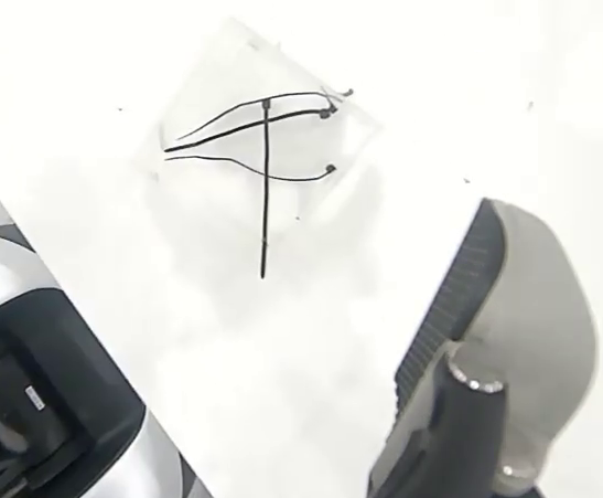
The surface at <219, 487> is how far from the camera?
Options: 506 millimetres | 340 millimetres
340 millimetres
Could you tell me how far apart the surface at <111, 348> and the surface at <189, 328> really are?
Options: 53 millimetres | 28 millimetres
53 millimetres
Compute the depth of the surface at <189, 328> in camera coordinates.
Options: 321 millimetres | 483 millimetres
321 millimetres
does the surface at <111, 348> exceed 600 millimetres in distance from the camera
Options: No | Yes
No
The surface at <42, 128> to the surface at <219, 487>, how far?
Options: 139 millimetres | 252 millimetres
252 millimetres
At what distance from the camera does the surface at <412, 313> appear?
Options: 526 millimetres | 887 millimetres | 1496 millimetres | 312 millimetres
312 millimetres
